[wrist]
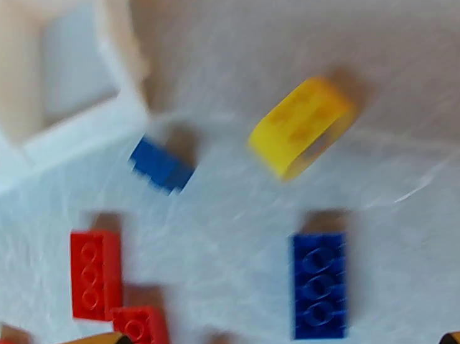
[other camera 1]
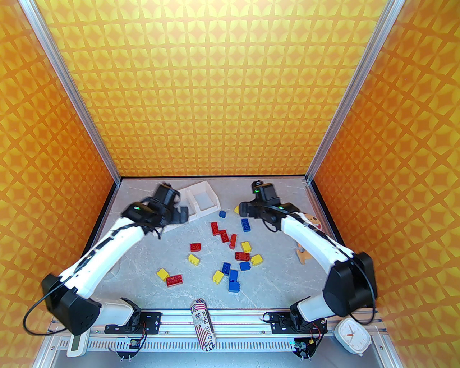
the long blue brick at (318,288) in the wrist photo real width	3.2 centimeters.
